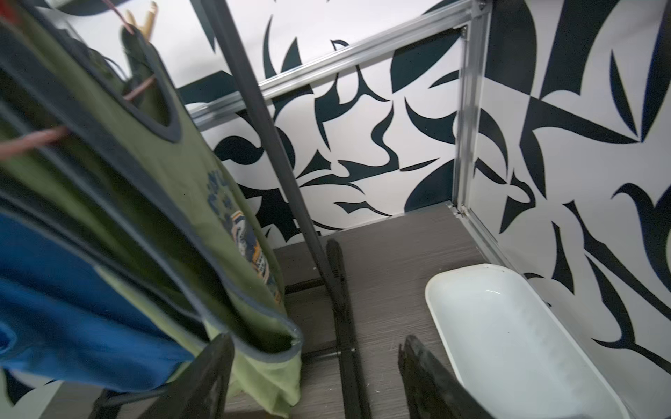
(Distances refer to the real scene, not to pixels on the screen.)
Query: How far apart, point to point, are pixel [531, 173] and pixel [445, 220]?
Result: 226 mm
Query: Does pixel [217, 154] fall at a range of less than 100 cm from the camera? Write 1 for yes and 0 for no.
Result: 1
